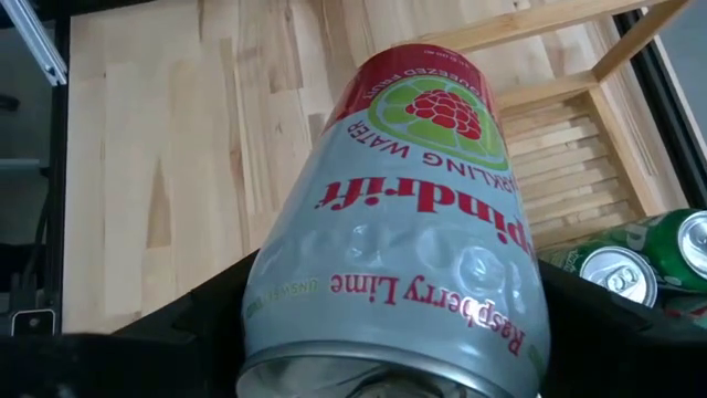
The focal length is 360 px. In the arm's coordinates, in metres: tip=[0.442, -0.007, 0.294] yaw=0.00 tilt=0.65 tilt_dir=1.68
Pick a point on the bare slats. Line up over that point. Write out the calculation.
Bare slats: pixel (574, 156)
Where the gripper would land: (394, 259)
Gap right in the picture: about 0.214 m
Gap up in the picture: about 0.151 m
Picture right, in the arm's axes = (cos(yaw), sin(yaw)) = (cos(0.00), sin(0.00)) = (1.000, 0.000)
Picture up, in the arm's axes = (-sin(yaw), cos(yaw)) = (0.000, 1.000)
Move = gap right * picture right + gap up * picture up = 0.214 * (1.000, 0.000) + 0.151 * (0.000, 1.000) = (0.214, 0.151) m
Target = tip + move = (0.442, -0.007) + (0.214, 0.151) = (0.656, 0.144) m
Distance to move = sqrt(0.214^2 + 0.151^2) = 0.262 m
Lined up already (within 0.02 m)? 0.262 >= 0.02, so no
